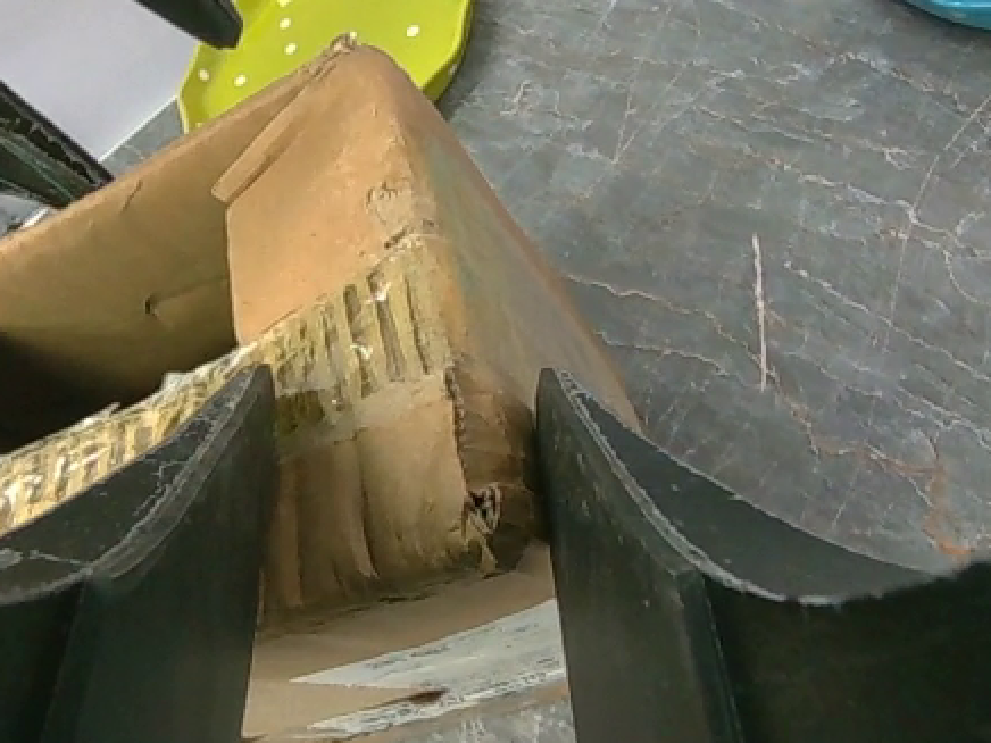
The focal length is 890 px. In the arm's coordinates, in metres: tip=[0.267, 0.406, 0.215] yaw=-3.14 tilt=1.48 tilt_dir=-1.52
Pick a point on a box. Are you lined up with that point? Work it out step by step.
Box: at (321, 235)
Where the gripper would land if lowered vertically: (409, 389)
Error right in the image: about -0.013 m
Error up in the image: about 0.030 m
Image right, in the arm's axes = (cos(yaw), sin(yaw)) = (cos(-3.14), sin(-3.14)) = (-1.000, -0.002)
Image up, in the arm's axes = (-sin(yaw), cos(yaw)) = (0.002, -1.000)
Move = error right * image right + error up * image up = -0.013 * (-1.000, -0.002) + 0.030 * (0.002, -1.000) = (0.013, -0.030) m
Target = tip + move = (0.267, 0.406) + (0.013, -0.030) = (0.280, 0.376) m
Length of the move = sqrt(0.013^2 + (-0.030)^2) = 0.033 m
Lined up (within 0.02 m)? 0.033 >= 0.02, so no
